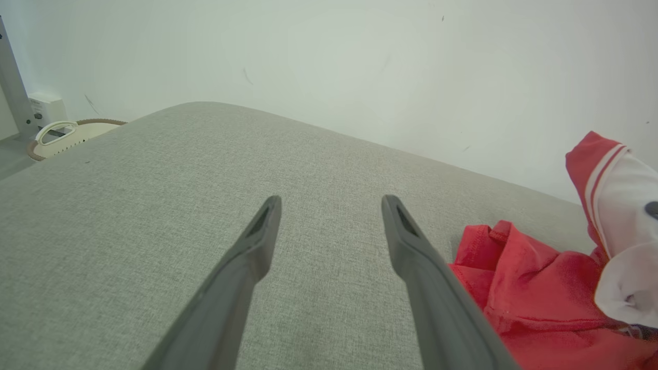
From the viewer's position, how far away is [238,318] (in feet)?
0.220

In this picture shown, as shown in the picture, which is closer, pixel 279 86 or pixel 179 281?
pixel 179 281

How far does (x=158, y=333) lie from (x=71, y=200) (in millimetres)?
150

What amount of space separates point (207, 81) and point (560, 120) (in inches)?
32.21

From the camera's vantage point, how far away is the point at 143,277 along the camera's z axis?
0.535 feet

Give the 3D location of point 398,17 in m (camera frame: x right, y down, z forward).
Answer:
(0.140, -0.335, 0.512)

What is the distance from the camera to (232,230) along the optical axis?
8.12 inches

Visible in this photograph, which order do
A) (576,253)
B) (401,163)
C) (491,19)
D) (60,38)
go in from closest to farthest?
(576,253), (401,163), (491,19), (60,38)

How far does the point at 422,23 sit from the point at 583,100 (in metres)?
0.395

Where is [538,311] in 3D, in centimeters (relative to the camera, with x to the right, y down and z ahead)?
(15.3, 9.2, 17.4)

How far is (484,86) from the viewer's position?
1.799ft

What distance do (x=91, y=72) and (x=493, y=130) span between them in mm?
998

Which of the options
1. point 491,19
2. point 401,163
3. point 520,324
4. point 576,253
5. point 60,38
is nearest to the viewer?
point 520,324

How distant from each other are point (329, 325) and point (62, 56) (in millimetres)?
908

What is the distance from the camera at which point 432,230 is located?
0.847 feet

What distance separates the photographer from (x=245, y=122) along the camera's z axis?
0.396 metres

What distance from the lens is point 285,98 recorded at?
605 mm

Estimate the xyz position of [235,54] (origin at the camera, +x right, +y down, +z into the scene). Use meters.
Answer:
(-0.208, -0.292, 0.571)

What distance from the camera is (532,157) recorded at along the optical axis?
0.605 meters

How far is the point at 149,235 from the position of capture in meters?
0.188

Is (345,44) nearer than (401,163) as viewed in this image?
No

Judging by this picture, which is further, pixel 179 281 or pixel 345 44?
pixel 345 44

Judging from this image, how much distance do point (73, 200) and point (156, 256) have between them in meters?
0.102
